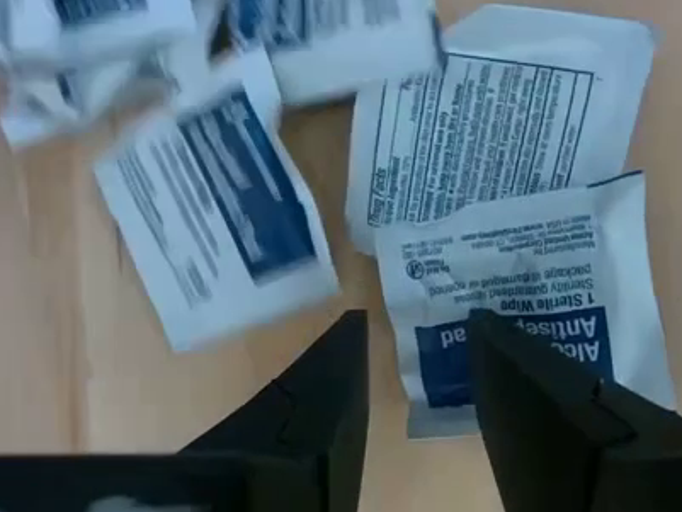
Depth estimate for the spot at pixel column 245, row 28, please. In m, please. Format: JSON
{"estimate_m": 0.111}
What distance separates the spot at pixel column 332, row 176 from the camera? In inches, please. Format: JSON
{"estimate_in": 4.5}
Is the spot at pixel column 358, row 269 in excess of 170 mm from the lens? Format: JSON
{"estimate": false}
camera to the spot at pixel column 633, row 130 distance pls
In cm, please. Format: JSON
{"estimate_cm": 9.7}
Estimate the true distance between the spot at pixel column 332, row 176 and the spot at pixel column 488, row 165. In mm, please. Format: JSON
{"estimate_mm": 32}
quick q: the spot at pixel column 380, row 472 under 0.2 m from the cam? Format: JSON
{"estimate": true}
